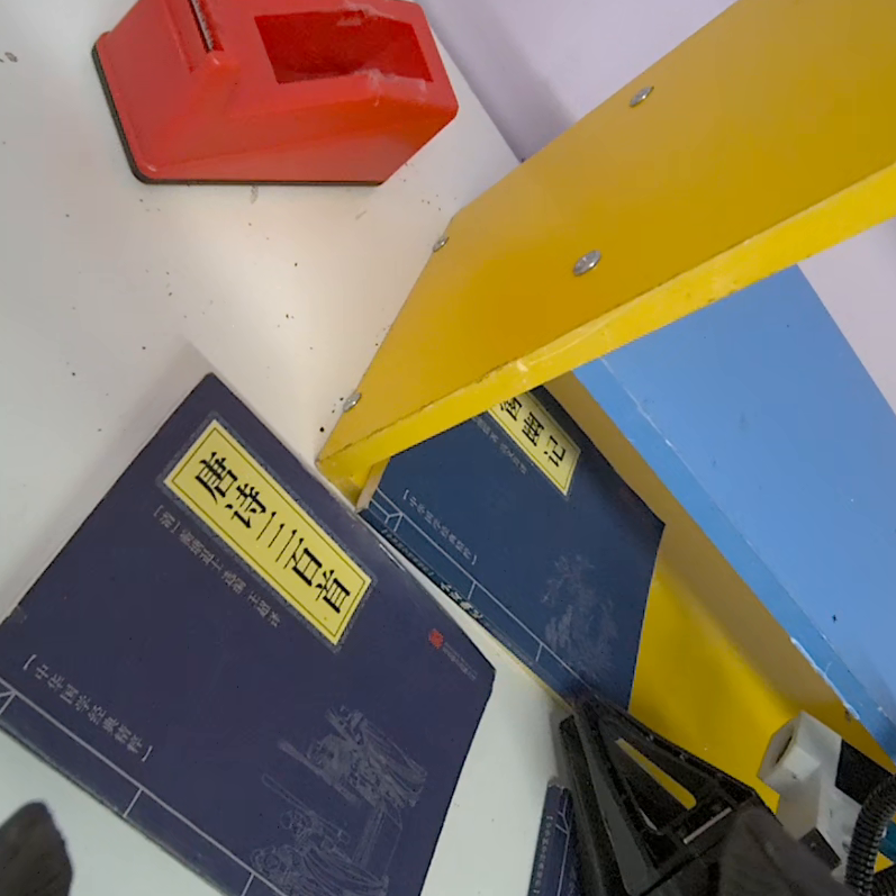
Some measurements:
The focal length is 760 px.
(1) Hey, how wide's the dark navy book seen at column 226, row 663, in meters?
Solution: 0.190 m
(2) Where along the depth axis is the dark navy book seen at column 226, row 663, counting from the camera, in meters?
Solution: 0.283 m
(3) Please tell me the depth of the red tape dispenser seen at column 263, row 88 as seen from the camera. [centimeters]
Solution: 31.4 cm
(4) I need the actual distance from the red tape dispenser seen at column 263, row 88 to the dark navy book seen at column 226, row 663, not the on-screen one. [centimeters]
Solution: 21.6 cm
